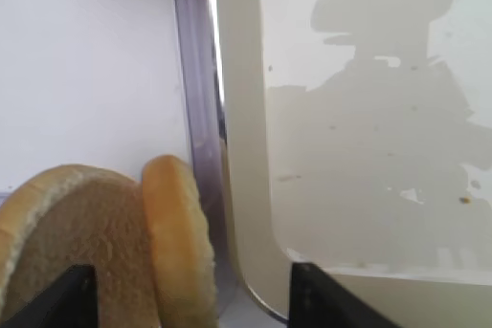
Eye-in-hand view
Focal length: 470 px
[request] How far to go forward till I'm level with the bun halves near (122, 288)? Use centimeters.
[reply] 4.4
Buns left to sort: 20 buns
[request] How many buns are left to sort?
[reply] 20 buns
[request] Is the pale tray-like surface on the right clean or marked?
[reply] It is marked with blotchy patches and small brown specks.
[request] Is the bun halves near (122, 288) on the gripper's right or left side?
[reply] left
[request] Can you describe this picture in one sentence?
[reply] Two pieces of bread that look like bun halves sit at the lower left, beside a pale, shallow tray-like surface with wet-looking patches and small brown specks, and dark gripper tips show at the bottom edge.
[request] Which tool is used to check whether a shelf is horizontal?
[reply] A spirit level
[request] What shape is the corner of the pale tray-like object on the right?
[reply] Rounded
